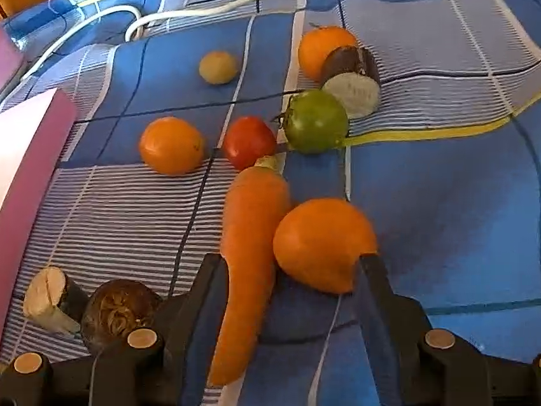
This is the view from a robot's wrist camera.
Toward the yellowish fruit at [218, 66] in the image: is the large orange at [172, 147] moved up or down? up
In the picture, would the green tomato at [314, 118] be moved right or left to get to the yellowish fruit at [218, 66]? left
left or right: which way does the carrot at [257, 202] go to reach the large orange at [172, 147]? left
Is the green tomato at [314, 118] slimmer than 2 cm? Nope
